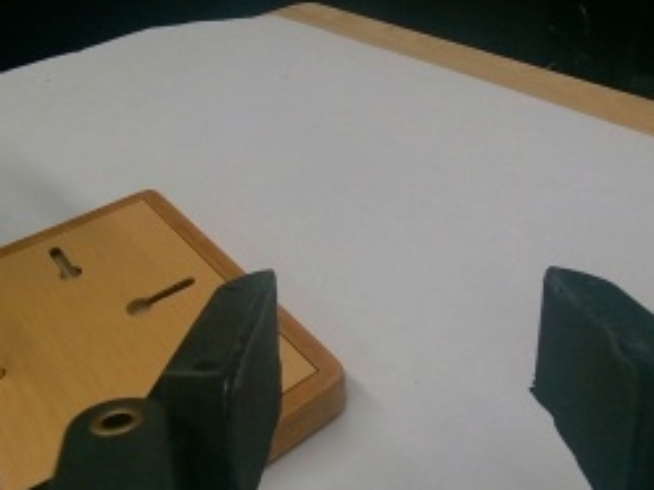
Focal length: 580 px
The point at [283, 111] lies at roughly 42.7 cm from the camera.
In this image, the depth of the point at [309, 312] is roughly 26.2 cm.
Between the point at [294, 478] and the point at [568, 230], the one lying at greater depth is the point at [568, 230].
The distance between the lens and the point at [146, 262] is 26.6 cm.
